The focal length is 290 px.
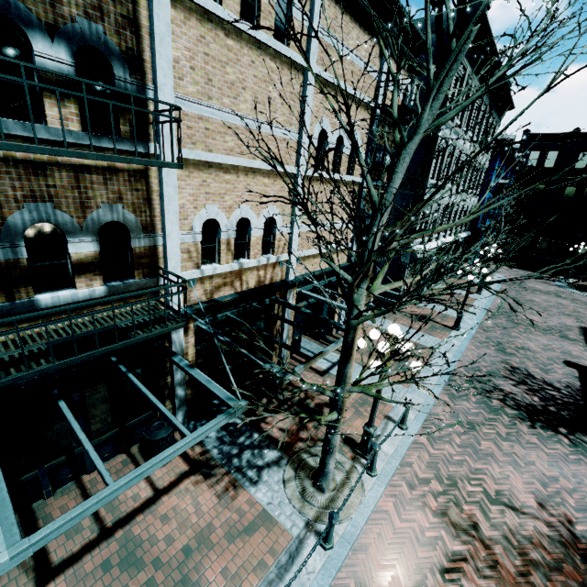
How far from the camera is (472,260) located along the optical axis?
31.1 meters

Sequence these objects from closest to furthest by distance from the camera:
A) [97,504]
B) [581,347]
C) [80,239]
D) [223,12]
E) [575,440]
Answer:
[97,504] → [80,239] → [223,12] → [575,440] → [581,347]

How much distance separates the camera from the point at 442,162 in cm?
1502

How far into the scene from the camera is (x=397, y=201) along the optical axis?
15211 mm

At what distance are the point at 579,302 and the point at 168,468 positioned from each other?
97.2ft

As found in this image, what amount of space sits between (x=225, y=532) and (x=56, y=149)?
6752 millimetres

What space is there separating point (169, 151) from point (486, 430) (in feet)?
36.7

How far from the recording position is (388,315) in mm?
16172

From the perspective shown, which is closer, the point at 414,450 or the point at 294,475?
the point at 294,475

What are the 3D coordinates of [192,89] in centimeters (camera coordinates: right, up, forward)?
(-192, 386, 555)

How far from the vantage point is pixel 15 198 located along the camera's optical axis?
414 cm

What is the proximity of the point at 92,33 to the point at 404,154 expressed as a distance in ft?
15.8

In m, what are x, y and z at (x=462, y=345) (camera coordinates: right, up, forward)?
(7.90, -2.42, 13.70)

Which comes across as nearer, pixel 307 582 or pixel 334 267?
pixel 334 267

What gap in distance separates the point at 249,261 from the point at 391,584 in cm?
722

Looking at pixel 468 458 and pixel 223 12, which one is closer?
pixel 223 12

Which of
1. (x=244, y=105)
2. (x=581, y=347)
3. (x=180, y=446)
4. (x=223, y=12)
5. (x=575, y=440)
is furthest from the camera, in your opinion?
(x=581, y=347)

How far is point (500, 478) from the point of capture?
7.44m

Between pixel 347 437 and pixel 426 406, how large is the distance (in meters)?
3.19

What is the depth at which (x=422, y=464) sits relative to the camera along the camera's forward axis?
24.9 feet

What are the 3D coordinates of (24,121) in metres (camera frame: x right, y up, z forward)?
(-3.76, 2.40, 4.10)

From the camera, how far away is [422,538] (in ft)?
19.5

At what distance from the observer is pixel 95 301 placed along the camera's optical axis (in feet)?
13.4
